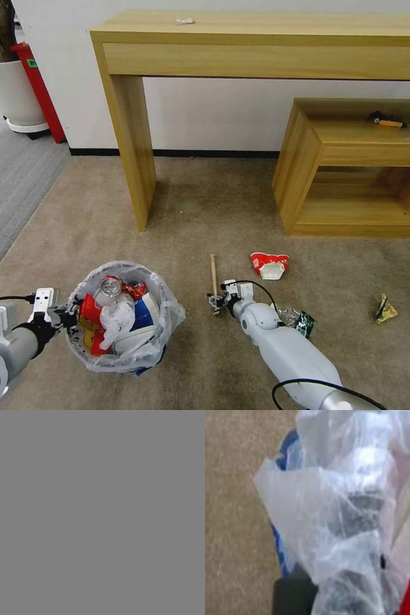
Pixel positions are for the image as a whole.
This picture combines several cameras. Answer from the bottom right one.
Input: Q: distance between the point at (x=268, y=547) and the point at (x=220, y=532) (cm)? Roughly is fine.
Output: 6 cm
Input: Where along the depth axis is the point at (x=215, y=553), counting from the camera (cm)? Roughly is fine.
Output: 43 cm
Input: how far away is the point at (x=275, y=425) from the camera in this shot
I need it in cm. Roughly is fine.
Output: 53 cm
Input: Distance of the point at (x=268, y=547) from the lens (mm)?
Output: 452 mm
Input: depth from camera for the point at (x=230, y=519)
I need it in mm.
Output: 452 mm
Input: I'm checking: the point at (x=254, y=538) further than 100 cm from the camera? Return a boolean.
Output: False
